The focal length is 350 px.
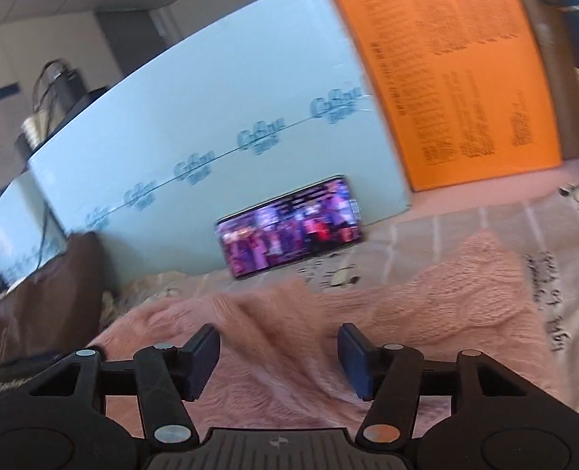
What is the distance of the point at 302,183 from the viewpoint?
383 mm

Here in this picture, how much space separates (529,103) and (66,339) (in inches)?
22.23

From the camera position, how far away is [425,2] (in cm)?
29.6

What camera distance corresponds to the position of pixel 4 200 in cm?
51.3

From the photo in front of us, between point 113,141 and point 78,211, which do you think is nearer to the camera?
point 113,141

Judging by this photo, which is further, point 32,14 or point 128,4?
point 128,4

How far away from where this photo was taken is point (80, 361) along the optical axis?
0.077 metres

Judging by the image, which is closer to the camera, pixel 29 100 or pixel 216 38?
pixel 216 38

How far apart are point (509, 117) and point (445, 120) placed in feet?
0.248

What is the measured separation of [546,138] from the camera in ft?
1.006

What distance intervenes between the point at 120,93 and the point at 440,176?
389 millimetres

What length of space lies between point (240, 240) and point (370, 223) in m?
0.148

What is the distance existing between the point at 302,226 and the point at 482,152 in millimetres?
224

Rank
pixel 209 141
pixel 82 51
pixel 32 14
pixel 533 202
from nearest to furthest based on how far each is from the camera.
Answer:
pixel 533 202 < pixel 209 141 < pixel 32 14 < pixel 82 51

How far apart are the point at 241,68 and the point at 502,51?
0.277m

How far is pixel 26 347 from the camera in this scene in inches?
13.58

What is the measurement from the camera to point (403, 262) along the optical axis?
0.979 feet

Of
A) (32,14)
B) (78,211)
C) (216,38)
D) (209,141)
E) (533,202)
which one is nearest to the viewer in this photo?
(533,202)

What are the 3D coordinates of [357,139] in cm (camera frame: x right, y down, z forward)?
(7.1, -9.9, 35.5)

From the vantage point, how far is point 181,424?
5.9 cm

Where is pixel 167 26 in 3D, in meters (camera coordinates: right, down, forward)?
(-1.454, -2.552, 3.618)

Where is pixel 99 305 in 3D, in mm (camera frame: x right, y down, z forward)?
(-223, 82, 370)

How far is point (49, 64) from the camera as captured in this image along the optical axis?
1.420 ft
